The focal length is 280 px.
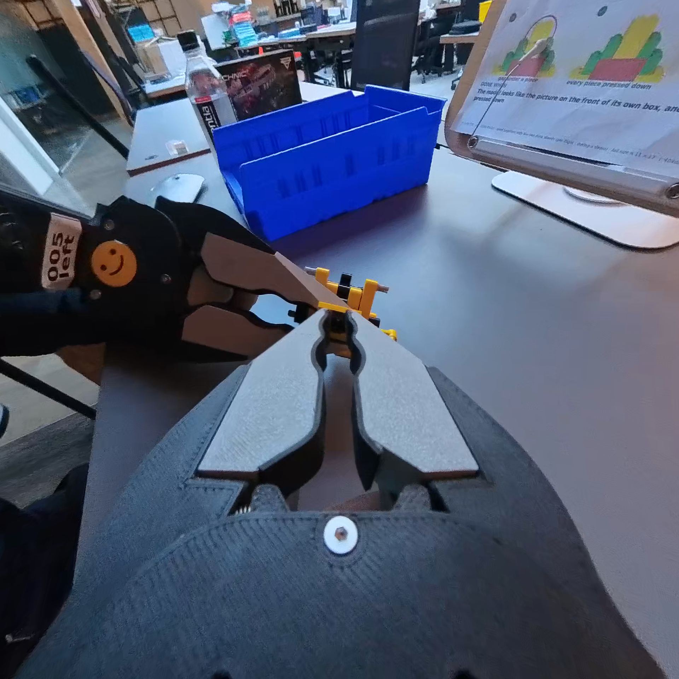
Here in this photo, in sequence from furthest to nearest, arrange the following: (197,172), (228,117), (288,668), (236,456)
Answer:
(197,172), (228,117), (236,456), (288,668)

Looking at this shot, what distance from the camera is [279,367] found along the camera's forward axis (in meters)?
0.095

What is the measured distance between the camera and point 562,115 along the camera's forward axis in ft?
0.888

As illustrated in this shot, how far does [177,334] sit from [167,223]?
6.3 centimetres

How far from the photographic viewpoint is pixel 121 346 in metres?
0.302

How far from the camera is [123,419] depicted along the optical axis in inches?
9.59

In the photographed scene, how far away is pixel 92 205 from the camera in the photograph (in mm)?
3035

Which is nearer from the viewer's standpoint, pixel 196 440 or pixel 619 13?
pixel 196 440

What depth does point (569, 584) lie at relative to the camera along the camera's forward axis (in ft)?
0.156

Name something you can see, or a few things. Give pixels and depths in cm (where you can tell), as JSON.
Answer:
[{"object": "blue bin", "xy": [323, 165], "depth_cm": 35.4}, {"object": "stand", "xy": [573, 95], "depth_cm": 26.5}, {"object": "water bottle", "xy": [202, 92]}]

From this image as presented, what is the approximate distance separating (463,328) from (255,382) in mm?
216

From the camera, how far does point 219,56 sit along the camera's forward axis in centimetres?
469.8

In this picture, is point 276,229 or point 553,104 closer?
point 553,104

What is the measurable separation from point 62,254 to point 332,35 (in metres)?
3.988

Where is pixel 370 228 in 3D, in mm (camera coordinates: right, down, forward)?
(42, -150, 386)

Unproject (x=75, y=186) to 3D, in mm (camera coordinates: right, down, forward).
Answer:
(-3306, -1908, 3563)

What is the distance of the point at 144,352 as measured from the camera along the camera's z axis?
0.293m

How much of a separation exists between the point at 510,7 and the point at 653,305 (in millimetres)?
334
